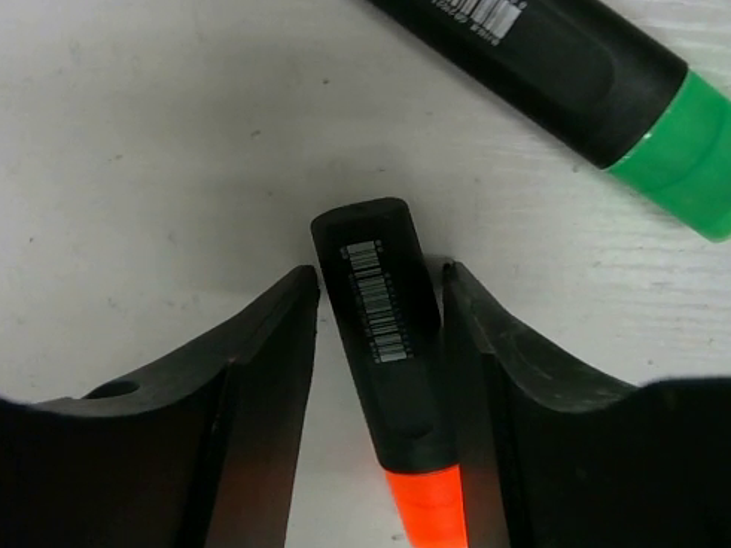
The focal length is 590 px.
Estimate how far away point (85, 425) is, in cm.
4.3
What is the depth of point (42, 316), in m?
0.162
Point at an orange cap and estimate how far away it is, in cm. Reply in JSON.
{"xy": [429, 501], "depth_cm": 14.7}
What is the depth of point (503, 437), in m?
0.064
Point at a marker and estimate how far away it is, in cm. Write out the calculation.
Location: (511, 21)
Endpoints: (520, 110), (597, 0)
Apparent size = sqrt((597 - 520)**2 + (110 - 0)**2) = 134 px
True size ~ 2.6 cm
Depth = focal length * true size / apparent size = 590 * 2.6 / 134 = 11.4 cm
